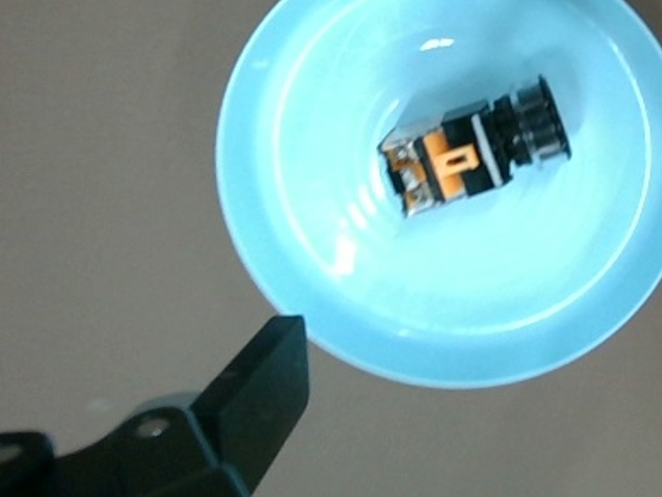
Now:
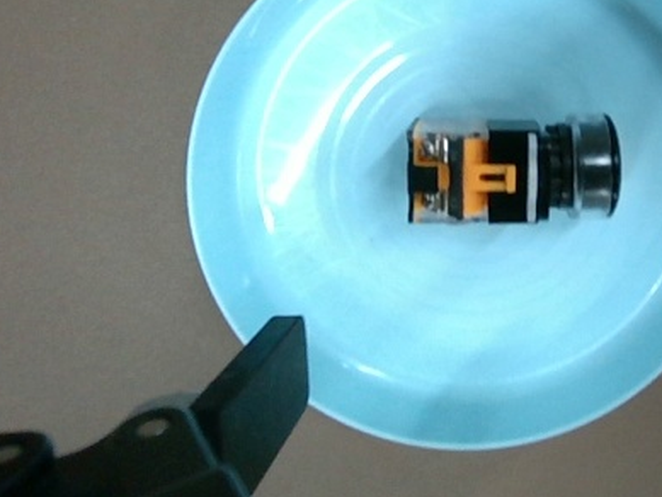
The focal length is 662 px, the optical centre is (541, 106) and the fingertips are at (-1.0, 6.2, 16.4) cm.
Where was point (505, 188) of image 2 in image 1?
[469, 165]
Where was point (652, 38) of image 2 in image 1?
out of view
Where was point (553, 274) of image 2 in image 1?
[547, 223]
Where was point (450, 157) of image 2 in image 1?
[418, 155]
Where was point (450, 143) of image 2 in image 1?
[414, 145]
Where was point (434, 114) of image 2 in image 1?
[407, 118]
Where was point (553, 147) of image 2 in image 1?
[501, 117]
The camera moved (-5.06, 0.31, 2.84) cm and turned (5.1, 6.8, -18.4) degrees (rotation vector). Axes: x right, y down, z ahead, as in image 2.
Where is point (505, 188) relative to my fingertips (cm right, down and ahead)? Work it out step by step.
Same point in image 1: (469, 165)
Lens distortion: small
With the camera's turn undone = (469, 165) rotated by (-5.1, -6.8, 18.4) degrees = (363, 186)
Disparity in x = 363 - 505 = -142 px
Pixels from centre = 363 - 541 = -178 px
Depth = (focal length × move right - pixels from centre × move ahead) / disparity = (662 × (-5.06) - (-178) × 2.84) / (-142) = (-3349.72 - (-505.52)) / (-142) = -2844.2 / (-142) = 20.0 cm
Right of the camera = (x - centre x) × depth / focal length = (505 - 541) × 20.0 / 662 = -1.1 cm
Down from the camera = (y - centre y) × depth / focal length = (188 - 106) × 20.0 / 662 = 2.5 cm
Offset = (right, down, depth) - fingertips = (-1.1, 2.5, 20.0) - (-1.0, 6.2, 16.4) = (-0.1, -3.7, 3.6) cm
Is that point where the fingertips would close? no
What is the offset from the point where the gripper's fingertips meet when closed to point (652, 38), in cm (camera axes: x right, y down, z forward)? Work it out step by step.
Same point in image 1: out of view, so can't triangulate
Estimated depth ≈ 22.6 cm
Right of the camera = (x - centre x) × depth / focal length = (652 - 541) × 22.6 / 662 = 3.8 cm
Down from the camera = (y - centre y) × depth / focal length = (38 - 106) × 22.6 / 662 = -2.3 cm
Offset = (right, down, depth) - fingertips = (3.8, -2.3, 22.6) - (-1.0, 6.2, 16.4) = (4.8, -8.5, 6.2) cm
Is that point where the fingertips would close? no
